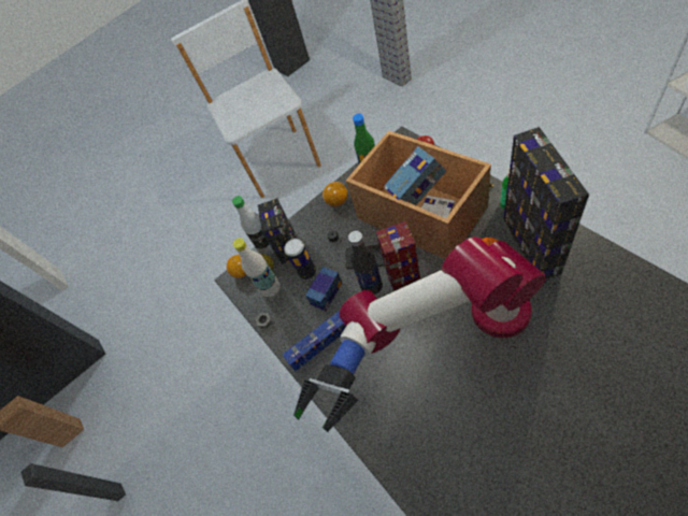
From the box seen at column 324, row 288 to the can seen at column 300, row 258 it is 4 in.
The can seen at column 300, row 258 has a depth from the camera of 47 in.
Of the spot at pixel column 406, row 281 and the spot at pixel column 320, row 154, the one in front from the camera's view is the spot at pixel column 406, row 281.
From where the picture was taken, the box seen at column 324, row 288 is about 47 in away.
Taking depth into account, the spot at pixel column 500, row 318 and the spot at pixel column 347, row 156 are 71 in apart.
The spot at pixel column 307, row 360 appears at a camera distance of 45 in.
The camera sees the spot at pixel column 500, row 318 at a depth of 42 in.
